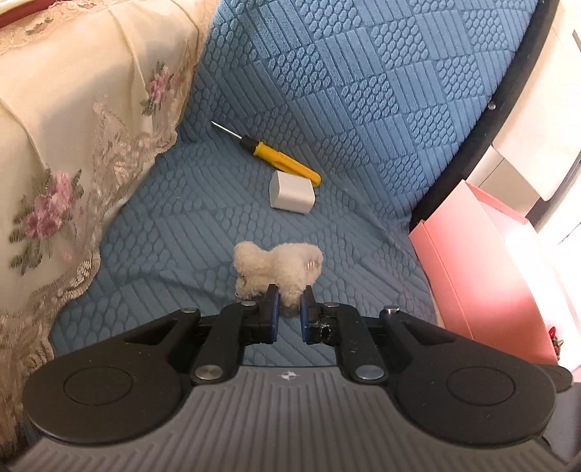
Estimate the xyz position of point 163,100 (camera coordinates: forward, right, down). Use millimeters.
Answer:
(234, -131, -131)

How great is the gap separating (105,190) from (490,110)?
1.474ft

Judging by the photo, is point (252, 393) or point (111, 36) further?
point (111, 36)

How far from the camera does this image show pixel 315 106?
0.312m

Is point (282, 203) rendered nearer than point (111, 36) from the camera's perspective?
No

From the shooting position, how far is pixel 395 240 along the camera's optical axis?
13.89 inches

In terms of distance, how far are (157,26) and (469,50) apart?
35.7cm

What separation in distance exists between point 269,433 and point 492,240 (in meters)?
0.315

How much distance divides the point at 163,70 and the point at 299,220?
22.3 centimetres

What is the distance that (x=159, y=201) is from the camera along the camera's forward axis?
24.4 cm

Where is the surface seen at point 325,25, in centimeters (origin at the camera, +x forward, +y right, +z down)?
(24.0, 4.0, -22.7)

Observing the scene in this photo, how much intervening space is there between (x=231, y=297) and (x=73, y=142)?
0.547 ft

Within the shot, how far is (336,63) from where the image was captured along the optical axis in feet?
0.888

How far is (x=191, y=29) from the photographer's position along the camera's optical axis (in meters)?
0.236

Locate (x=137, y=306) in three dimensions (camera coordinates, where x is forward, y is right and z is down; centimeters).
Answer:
(17.1, -11.3, 5.9)

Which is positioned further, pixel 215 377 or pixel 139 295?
pixel 139 295

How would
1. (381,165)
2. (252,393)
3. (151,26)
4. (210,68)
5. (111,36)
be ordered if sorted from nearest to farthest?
1. (252,393)
2. (111,36)
3. (151,26)
4. (210,68)
5. (381,165)

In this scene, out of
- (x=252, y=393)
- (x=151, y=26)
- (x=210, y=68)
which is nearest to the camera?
(x=252, y=393)

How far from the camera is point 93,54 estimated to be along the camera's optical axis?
120mm

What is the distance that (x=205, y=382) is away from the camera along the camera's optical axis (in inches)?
2.17

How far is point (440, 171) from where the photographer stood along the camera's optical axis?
1.127 feet

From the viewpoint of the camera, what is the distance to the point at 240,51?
0.867 feet

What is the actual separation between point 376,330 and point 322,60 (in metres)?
0.294
